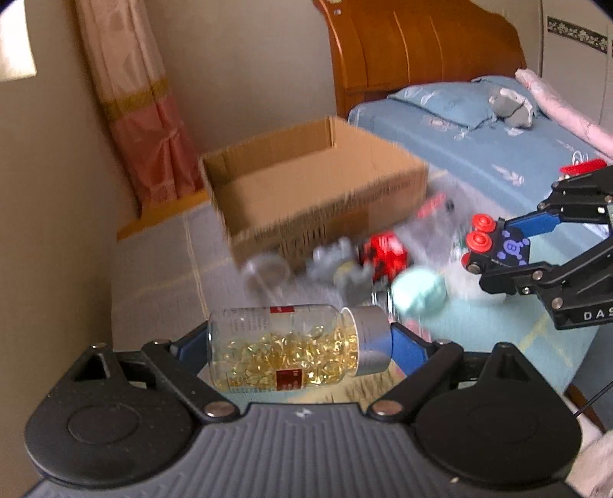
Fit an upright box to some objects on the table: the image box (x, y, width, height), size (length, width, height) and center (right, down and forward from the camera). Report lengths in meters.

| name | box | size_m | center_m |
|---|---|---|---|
| mint green ball | [390, 266, 57, 51] | [0.057, 0.045, 0.022] | [0.110, 0.045, 0.267] |

